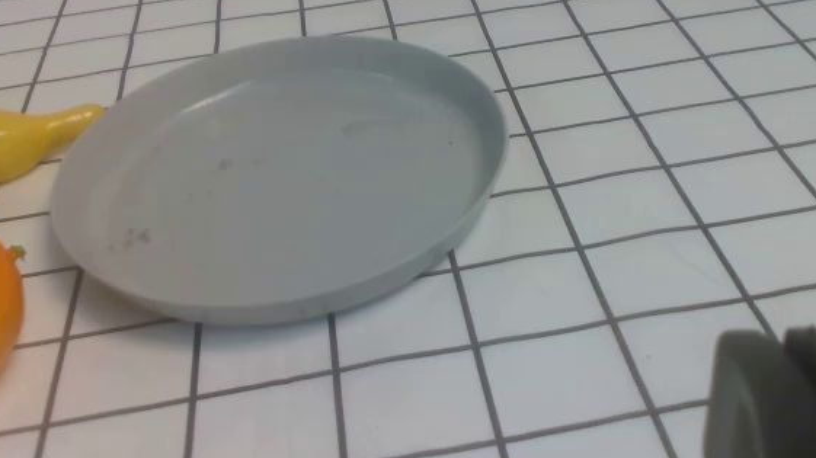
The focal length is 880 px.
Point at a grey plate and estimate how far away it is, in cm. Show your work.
Pixel: (274, 166)
Opposite edges: (54, 227), (506, 137)
Size in pixels = √((506 − 54)² + (227 − 137)²) = 461 px
Real size ≈ 19.3 cm
Distance from the camera = focal length × real size / size in pixels = 880 × 19.3 / 461 = 36.8 cm
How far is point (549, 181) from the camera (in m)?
0.40
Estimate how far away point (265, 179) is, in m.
0.40
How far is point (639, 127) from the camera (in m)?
0.42
